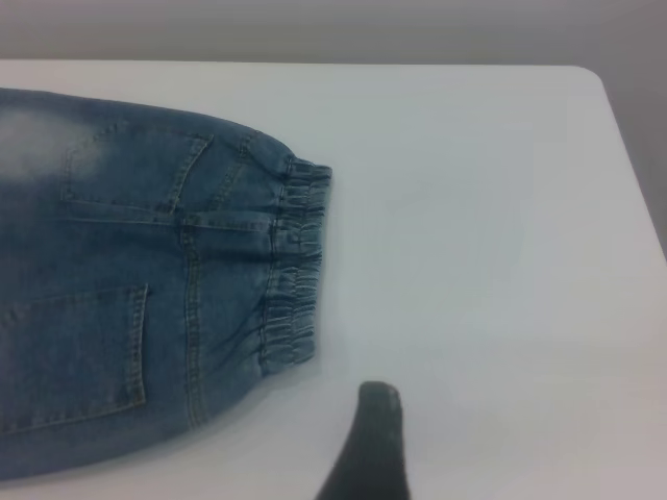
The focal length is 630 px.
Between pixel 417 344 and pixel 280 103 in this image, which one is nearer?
pixel 417 344

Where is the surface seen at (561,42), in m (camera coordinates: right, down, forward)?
(0.283, -0.260, 0.776)

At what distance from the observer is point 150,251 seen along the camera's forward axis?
1.770 ft

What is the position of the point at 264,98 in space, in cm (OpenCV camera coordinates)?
(-7.0, -17.2, 69.5)

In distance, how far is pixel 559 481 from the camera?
43.6 cm

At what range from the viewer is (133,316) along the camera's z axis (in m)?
0.490

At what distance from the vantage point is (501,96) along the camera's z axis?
68.6cm

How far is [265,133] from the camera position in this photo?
2.076 feet

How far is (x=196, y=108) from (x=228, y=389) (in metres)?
0.343

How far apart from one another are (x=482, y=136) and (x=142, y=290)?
36.6 centimetres

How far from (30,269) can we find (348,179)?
0.947 feet

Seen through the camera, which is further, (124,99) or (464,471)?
(124,99)

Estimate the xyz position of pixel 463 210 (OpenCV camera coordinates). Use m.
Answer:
(0.124, -0.041, 0.580)

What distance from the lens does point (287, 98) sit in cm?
69.4

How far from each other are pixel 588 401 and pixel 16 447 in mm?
405

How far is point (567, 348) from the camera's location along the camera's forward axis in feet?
1.620

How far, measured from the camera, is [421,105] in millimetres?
680

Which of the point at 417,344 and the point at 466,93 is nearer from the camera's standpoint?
the point at 417,344

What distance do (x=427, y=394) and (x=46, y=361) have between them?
279 mm

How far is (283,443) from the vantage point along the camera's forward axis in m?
0.450

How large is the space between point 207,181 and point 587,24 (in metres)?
0.496
